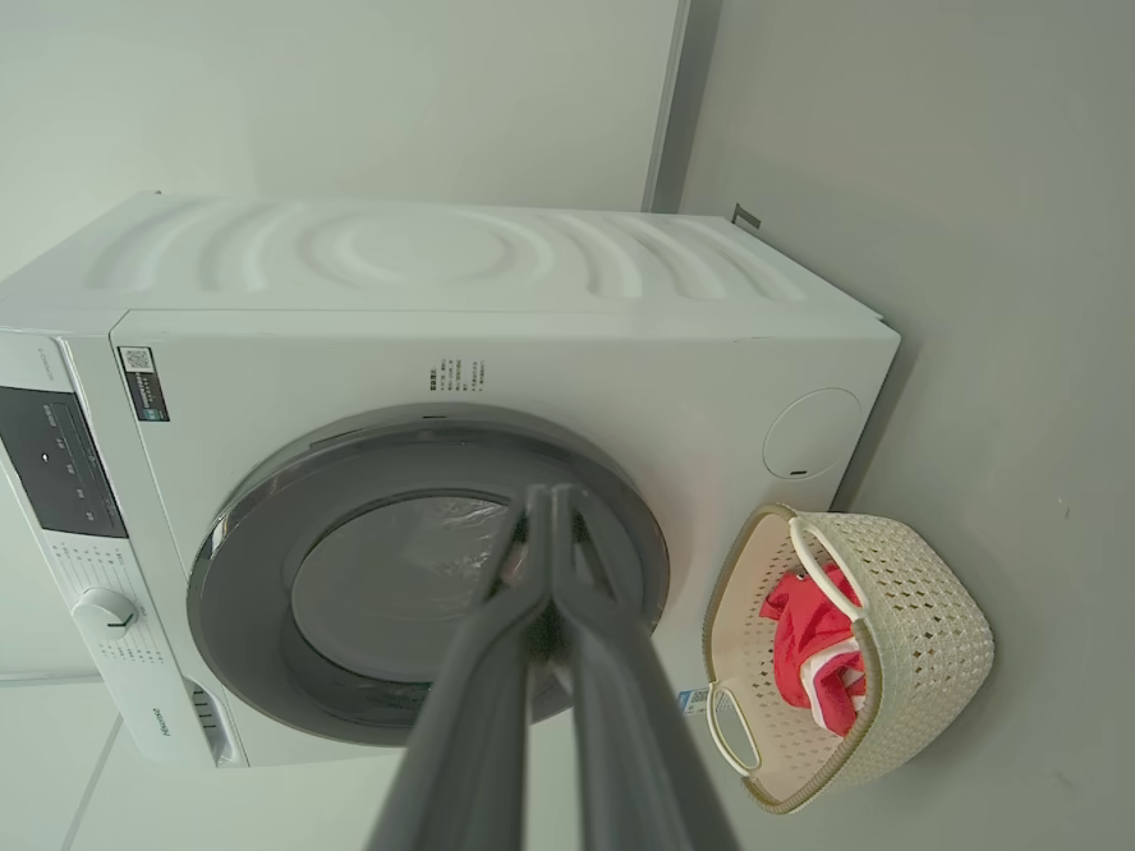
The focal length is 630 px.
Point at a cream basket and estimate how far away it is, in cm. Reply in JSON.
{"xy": [923, 636], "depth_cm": 44.8}
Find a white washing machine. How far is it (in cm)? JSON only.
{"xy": [288, 381], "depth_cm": 45.6}
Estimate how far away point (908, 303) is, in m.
0.59
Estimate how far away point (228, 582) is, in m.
0.52
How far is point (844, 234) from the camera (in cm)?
65.7
